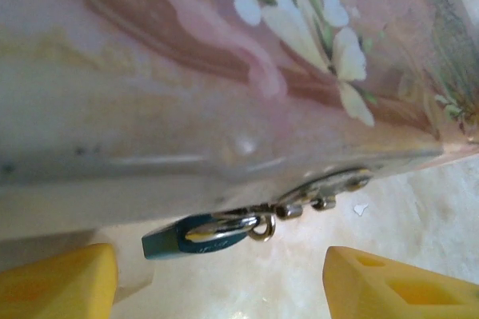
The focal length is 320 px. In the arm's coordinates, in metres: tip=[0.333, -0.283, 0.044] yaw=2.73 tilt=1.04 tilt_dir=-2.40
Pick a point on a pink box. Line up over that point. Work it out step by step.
Pink box: at (207, 72)
Going straight down, the gripper lands at: (176, 267)
Error right in the picture ≈ -0.041 m, ignoring height (the point only appears right of the landing spot because of the viewpoint)
Error up in the picture ≈ 0.014 m
Picture right, in the arm's axes = (cos(yaw), sin(yaw)) = (cos(2.73), sin(2.73)) = (-0.916, 0.400)
Picture up, in the arm's axes = (-sin(yaw), cos(yaw)) = (-0.400, -0.916)
Move = error right × picture right + error up × picture up = -0.041 × (-0.916, 0.400) + 0.014 × (-0.400, -0.916) = (0.032, -0.029) m
Target = tip + move = (0.333, -0.283) + (0.032, -0.029) = (0.365, -0.312) m
Length of the move = √(0.032² + (-0.029)²) = 0.043 m
Already lined up (within 0.02 m)? 0.043 ≥ 0.02, so no
